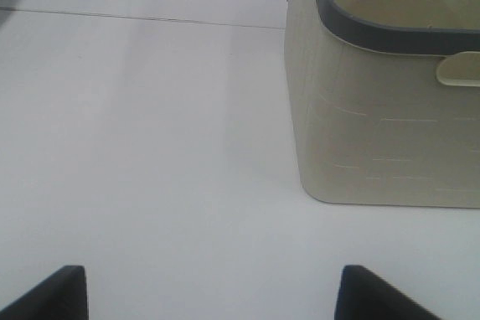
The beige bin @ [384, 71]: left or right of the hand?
right
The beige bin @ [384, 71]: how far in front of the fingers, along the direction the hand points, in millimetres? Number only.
214
